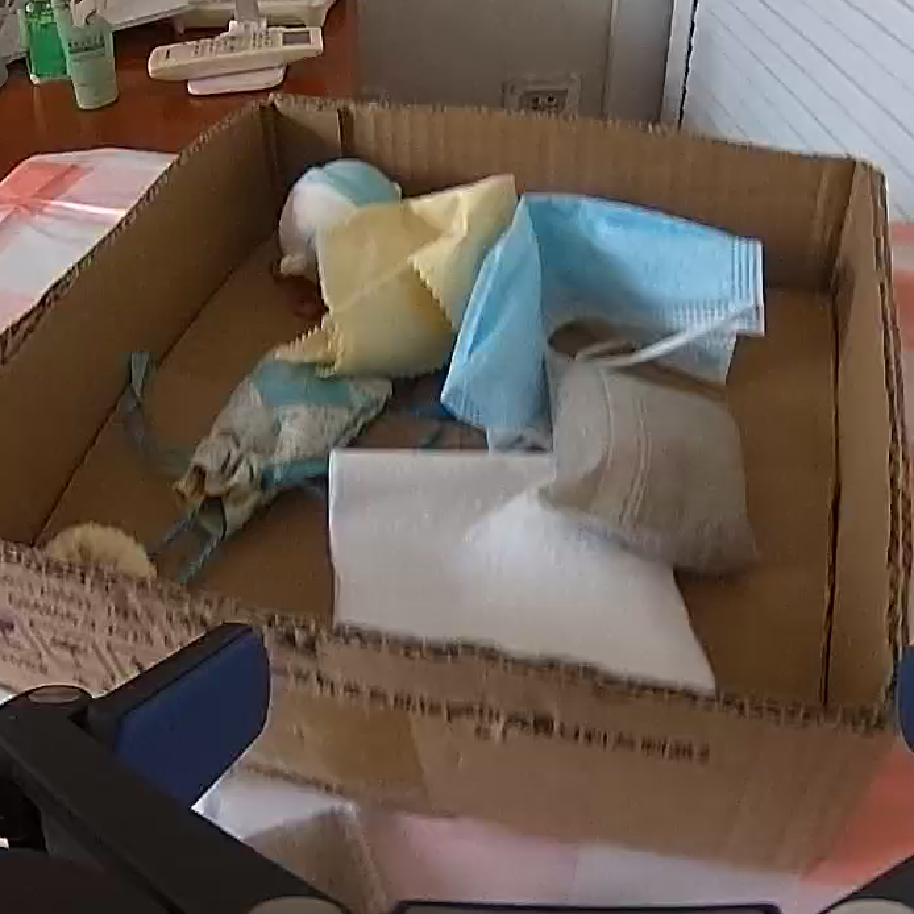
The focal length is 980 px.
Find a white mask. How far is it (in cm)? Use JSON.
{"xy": [490, 564], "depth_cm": 26.1}
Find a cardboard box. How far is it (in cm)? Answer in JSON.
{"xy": [569, 735], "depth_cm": 18.7}
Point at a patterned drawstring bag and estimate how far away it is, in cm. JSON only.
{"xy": [279, 432], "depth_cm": 28.2}
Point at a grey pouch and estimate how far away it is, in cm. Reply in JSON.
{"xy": [661, 472], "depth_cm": 26.4}
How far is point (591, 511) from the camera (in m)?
0.253
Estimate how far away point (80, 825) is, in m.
0.065
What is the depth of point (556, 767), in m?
0.197
